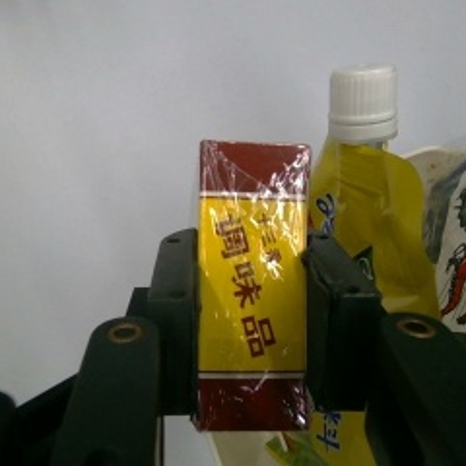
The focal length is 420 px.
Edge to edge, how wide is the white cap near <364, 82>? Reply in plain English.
Somewhere near 0.018 m.
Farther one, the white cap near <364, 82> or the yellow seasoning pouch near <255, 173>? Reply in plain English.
The white cap lies farther out.
